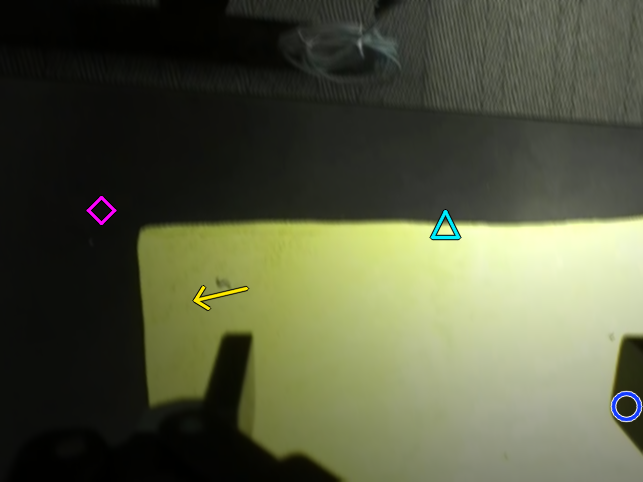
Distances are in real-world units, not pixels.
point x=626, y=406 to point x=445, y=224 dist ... 27.4 centimetres
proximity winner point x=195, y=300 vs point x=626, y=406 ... Point x=626, y=406
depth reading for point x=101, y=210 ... 37.2 centimetres
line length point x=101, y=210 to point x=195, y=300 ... 7.2 centimetres
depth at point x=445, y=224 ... 42.3 centimetres
